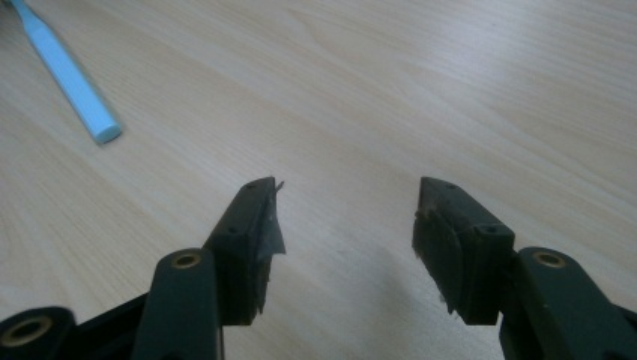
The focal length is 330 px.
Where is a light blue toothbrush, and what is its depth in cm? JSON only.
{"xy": [102, 126], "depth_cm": 16.0}
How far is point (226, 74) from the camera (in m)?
0.187
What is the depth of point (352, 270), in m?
0.134
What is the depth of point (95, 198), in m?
0.148
